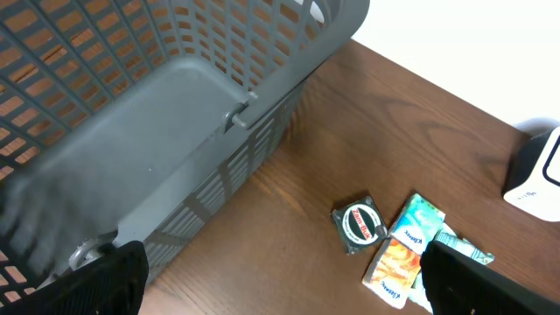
how far till the fingertips are even with the grey basket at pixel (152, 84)
Answer: 385 mm.
Estimate the distance from the fingertips to the teal packet at pixel (416, 226).
Answer: 364 mm.
From the wrist camera, does the grey basket show up left or right of the gripper?
Answer: Left.
